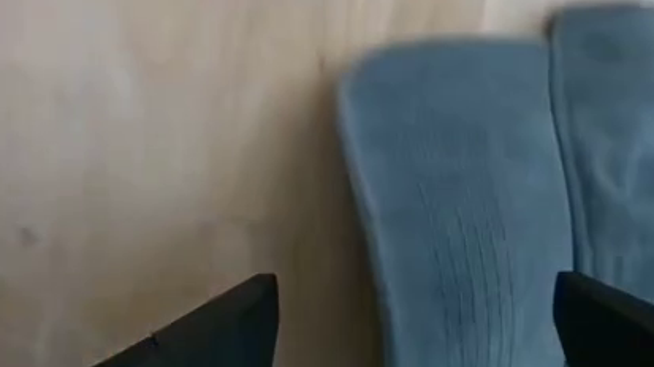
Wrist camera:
The depth at pixel <494, 139> is 14.5 cm.
From pixel <65, 351> to pixel <377, 342> it is 9.4 cm.
A string stretched from pixel <41, 266> to pixel <119, 296> would measure 1.6 cm.
